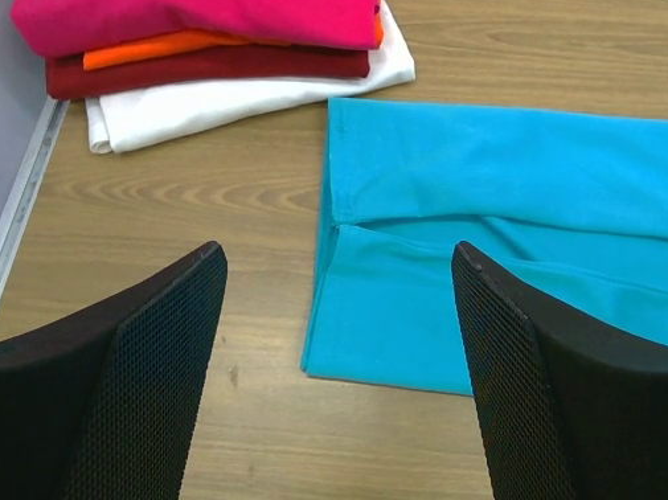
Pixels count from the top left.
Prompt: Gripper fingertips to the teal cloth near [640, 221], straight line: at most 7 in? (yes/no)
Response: No.

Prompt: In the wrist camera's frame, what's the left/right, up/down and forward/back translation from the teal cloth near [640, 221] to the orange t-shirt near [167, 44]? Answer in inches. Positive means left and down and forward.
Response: [13.8, -5.1, -0.4]

